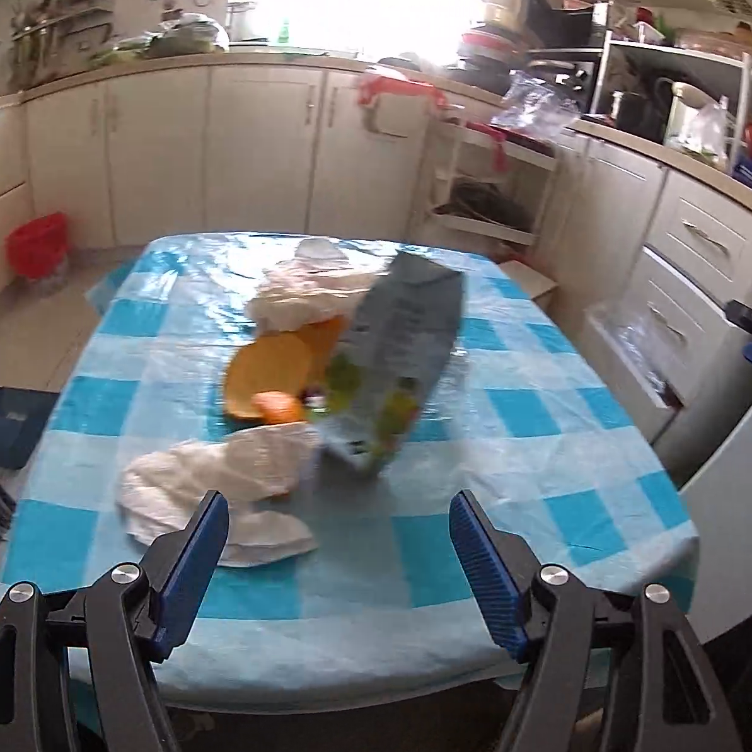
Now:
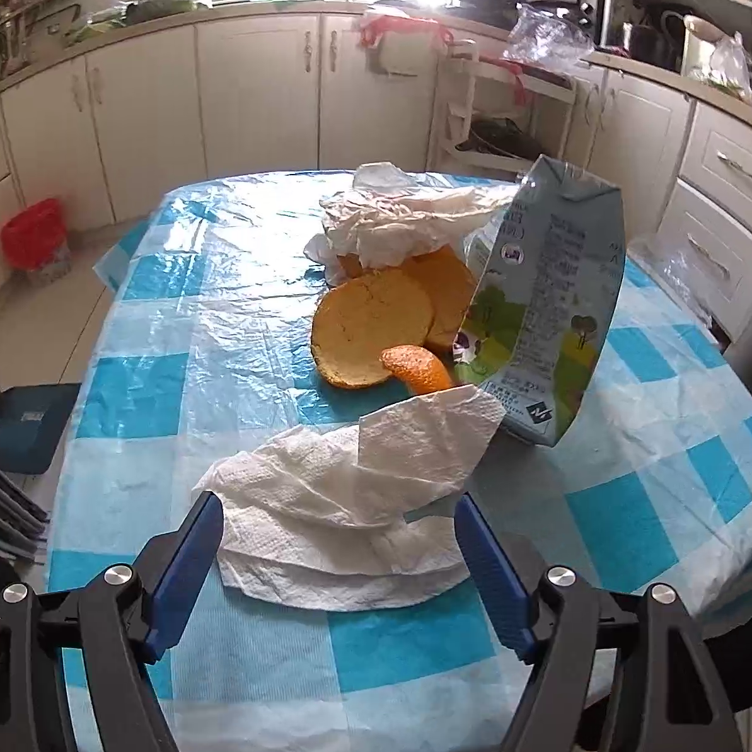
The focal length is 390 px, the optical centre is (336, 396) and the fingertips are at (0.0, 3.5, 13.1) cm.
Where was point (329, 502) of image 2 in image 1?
[200, 488]
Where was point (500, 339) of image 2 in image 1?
[343, 391]
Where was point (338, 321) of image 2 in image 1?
[244, 370]
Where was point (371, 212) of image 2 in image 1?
[281, 287]
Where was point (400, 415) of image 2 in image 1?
[250, 436]
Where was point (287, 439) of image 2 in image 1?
[185, 446]
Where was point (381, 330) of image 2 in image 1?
[274, 378]
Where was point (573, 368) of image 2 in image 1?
[392, 416]
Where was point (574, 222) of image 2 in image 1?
[414, 303]
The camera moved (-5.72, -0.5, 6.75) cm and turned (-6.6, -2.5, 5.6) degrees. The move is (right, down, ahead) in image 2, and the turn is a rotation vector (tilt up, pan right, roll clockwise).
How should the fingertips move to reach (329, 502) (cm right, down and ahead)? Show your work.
Same point in image 1: (200, 488)
Lens distortion: too large to triangulate
Depth by eye ≈ 13.8 cm
Right of the camera = (x − centre x) × depth ÷ focal length = (329 − 336) × 13.8 ÷ 390 = -0.2 cm
Down from the camera = (y − centre y) × depth ÷ focal length = (502 − 396) × 13.8 ÷ 390 = 3.8 cm
Offset = (right, down, depth) − fingertips = (-0.2, 3.8, 13.8) − (0.0, 3.5, 13.1) = (-0.2, 0.3, 0.7) cm
Between the fingers? maybe
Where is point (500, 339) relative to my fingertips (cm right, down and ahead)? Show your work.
Same point in image 1: (343, 391)
Lens distortion: too large to triangulate
Depth by eye ≈ 15.4 cm
Right of the camera ≈ 7.0 cm
Down from the camera ≈ -2.4 cm
Offset = (right, down, depth) − fingertips = (7.0, -2.4, 15.4) − (0.0, 3.5, 13.1) = (7.0, -5.9, 2.3) cm
Between the fingers? no
